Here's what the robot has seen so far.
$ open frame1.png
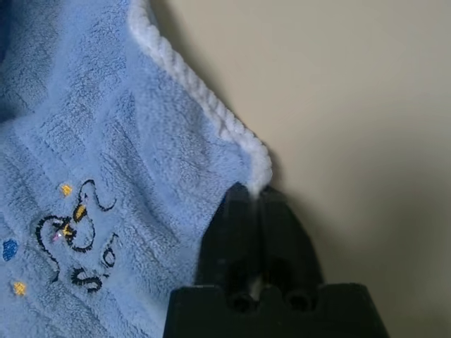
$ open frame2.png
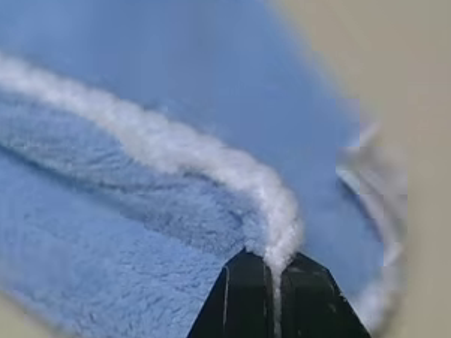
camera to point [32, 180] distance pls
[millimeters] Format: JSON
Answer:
{"result_mm": 159}
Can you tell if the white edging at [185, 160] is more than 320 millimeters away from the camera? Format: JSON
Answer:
{"result": false}
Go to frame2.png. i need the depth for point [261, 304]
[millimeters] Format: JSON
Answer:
{"result_mm": 102}
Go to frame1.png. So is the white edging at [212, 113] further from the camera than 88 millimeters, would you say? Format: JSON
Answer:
{"result": true}
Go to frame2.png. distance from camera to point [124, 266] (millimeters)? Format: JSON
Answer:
{"result_mm": 148}
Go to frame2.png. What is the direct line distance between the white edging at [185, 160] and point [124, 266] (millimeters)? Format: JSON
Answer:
{"result_mm": 31}
